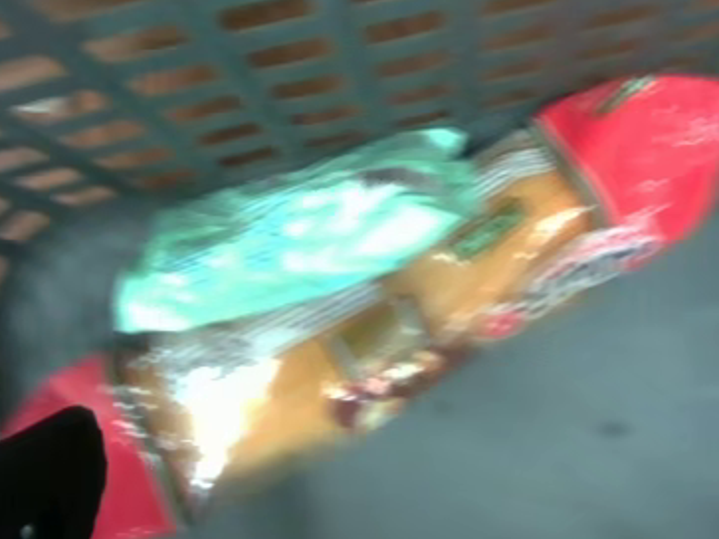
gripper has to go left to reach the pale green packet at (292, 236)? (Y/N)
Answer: Y
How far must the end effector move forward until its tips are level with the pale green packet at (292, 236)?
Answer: 125 millimeters
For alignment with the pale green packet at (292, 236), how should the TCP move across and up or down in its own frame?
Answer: 48 millimeters left and 31 millimeters down
